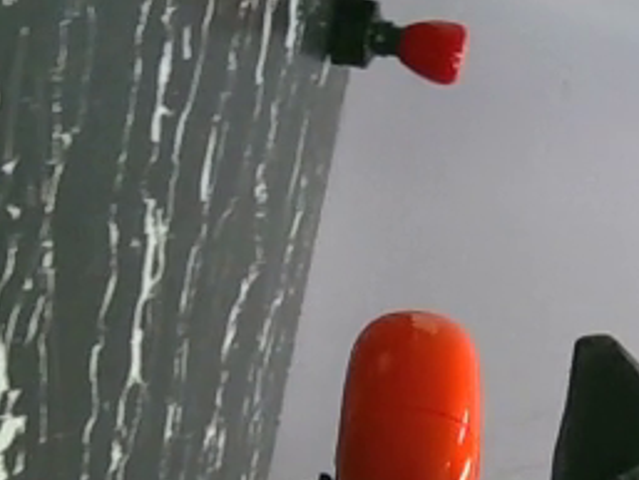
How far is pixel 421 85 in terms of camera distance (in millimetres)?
724

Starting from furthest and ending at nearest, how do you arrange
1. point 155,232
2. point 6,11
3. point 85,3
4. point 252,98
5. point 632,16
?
point 632,16 → point 252,98 → point 155,232 → point 85,3 → point 6,11

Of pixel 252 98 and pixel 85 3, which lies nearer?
pixel 85 3

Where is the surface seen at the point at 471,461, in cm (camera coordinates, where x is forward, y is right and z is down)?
(13.2, 2.1, 3.1)

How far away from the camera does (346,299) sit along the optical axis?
0.747 meters

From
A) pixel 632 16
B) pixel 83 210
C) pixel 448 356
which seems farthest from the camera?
pixel 632 16

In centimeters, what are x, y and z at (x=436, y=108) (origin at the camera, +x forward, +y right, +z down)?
(72.4, 8.6, -9.4)

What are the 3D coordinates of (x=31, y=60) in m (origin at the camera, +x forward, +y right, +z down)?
(0.209, -0.057, -0.035)

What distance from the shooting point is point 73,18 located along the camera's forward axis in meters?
0.227

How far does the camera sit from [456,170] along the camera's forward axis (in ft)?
2.382

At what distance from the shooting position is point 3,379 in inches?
8.77

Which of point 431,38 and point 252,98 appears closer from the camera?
point 252,98

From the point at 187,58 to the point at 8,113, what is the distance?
0.389 ft

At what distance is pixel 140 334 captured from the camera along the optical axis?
1.059 ft

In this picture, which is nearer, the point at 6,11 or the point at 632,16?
the point at 6,11

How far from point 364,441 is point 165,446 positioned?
271 mm

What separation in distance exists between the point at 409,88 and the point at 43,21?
533 millimetres

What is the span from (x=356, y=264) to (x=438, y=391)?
0.610 meters

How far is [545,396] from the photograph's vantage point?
2.408ft

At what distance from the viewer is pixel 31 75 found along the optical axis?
21.0cm

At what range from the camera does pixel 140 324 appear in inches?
12.61

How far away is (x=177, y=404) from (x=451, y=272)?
1.235 feet

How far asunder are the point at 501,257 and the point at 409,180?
8.9 centimetres
